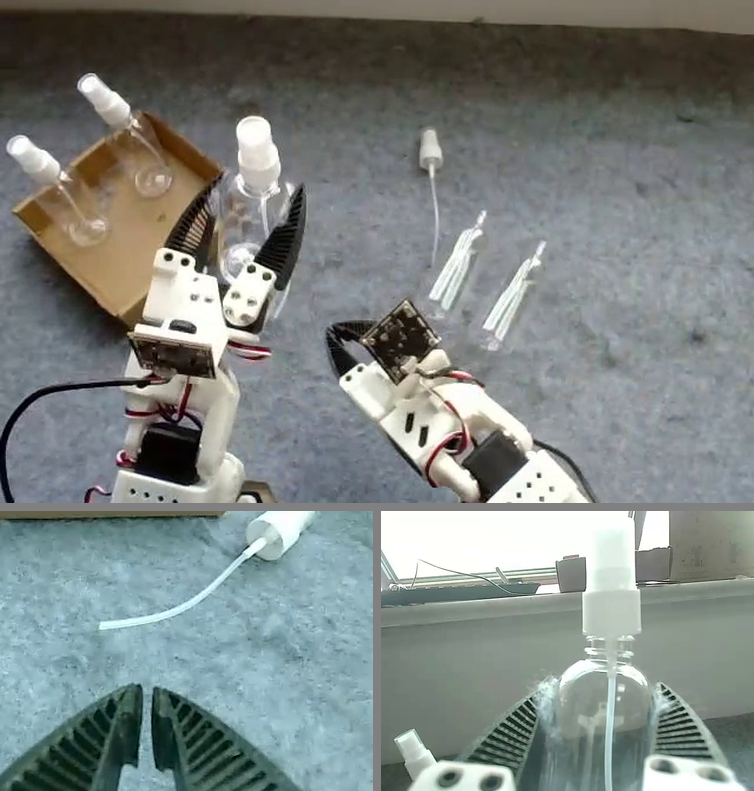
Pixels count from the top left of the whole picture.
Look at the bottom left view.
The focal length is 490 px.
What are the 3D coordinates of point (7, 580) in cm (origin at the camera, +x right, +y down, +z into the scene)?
(-8.5, -3.3, 23.3)

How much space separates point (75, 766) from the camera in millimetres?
94

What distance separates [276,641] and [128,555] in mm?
86

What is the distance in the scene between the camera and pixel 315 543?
0.263 metres

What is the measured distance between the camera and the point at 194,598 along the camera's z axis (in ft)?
0.772

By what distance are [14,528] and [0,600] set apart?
48mm

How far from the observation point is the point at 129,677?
20.9 cm

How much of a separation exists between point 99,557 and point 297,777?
0.138 m

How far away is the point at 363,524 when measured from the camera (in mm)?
274

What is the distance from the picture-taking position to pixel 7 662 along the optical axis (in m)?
0.209

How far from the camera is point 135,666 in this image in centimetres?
21.2

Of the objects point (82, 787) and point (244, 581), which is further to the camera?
point (244, 581)

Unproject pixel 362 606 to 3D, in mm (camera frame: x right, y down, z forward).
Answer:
(85, -22, 240)

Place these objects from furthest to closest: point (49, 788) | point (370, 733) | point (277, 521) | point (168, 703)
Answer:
point (277, 521), point (370, 733), point (168, 703), point (49, 788)

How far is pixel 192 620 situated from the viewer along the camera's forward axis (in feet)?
0.748

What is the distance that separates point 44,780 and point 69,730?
0.017 meters

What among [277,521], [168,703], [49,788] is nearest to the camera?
[49,788]

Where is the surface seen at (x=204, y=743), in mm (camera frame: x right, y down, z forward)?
(4, 19, 104)

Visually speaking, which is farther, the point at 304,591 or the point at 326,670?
the point at 304,591

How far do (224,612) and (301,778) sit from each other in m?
0.081

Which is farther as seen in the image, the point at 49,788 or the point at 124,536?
the point at 124,536

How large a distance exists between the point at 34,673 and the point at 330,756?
123 mm

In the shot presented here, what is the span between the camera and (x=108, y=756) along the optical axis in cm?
10.1
